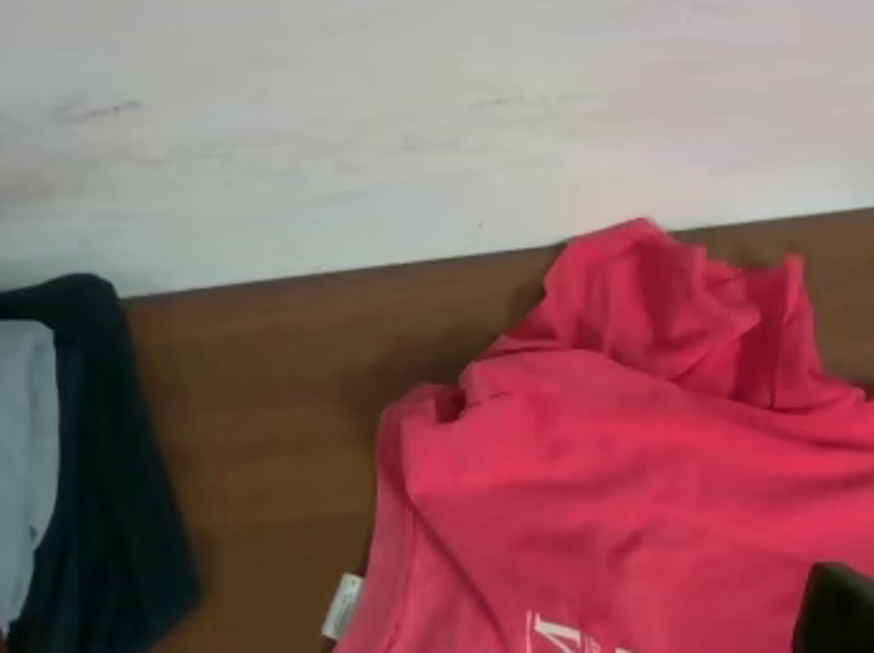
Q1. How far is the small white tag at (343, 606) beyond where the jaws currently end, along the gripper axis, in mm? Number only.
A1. 256

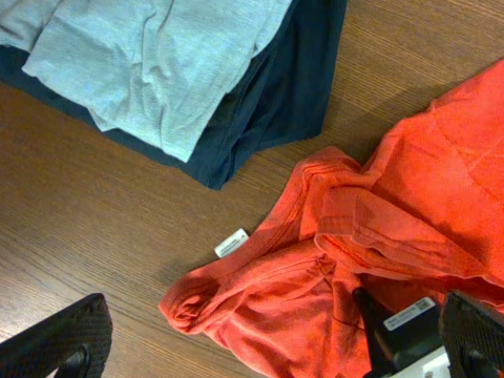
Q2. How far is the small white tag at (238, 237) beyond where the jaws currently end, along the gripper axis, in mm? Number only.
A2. 192

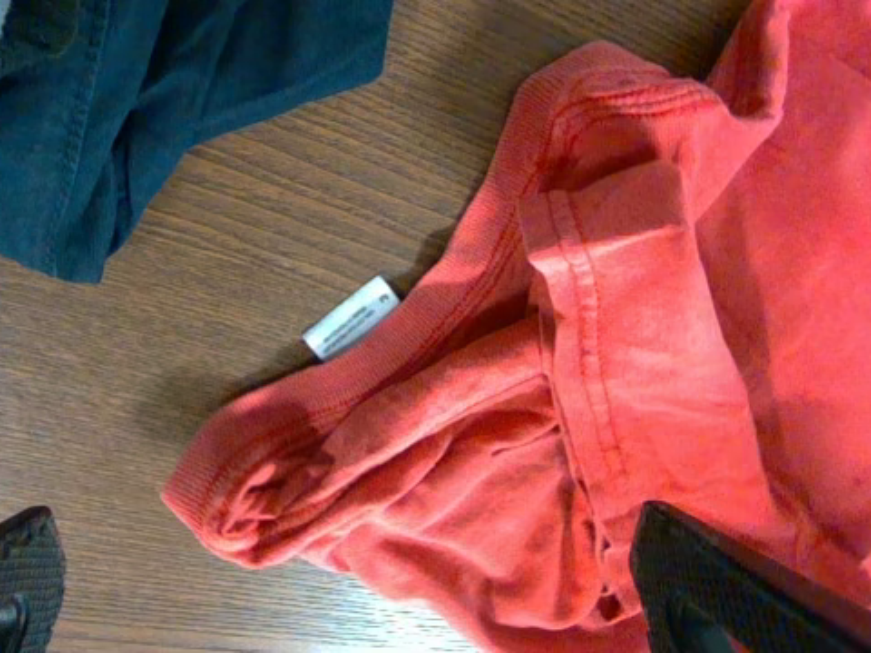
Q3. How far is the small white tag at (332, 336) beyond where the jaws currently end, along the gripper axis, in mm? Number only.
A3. 107

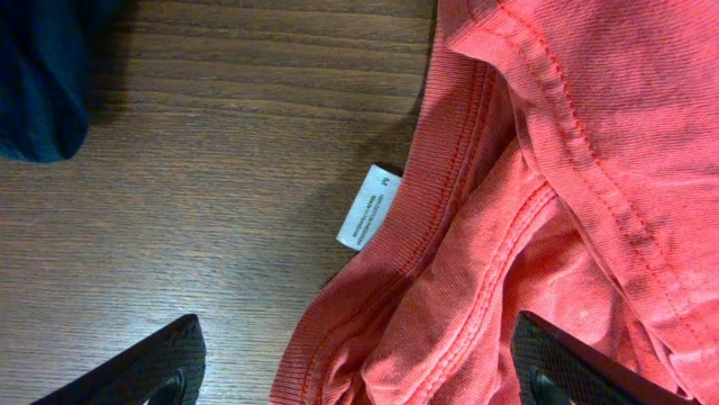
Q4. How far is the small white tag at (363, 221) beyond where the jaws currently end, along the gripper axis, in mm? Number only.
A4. 53

